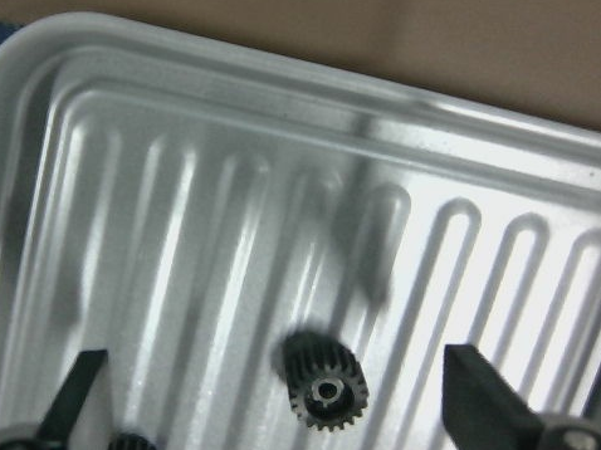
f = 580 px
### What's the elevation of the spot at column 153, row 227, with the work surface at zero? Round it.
It's 0 inches up.

